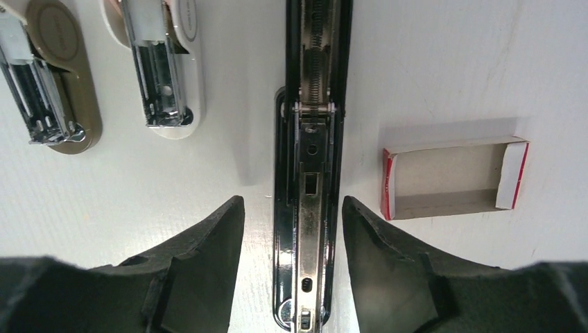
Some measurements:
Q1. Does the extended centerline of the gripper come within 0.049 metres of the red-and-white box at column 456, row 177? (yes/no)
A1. No.

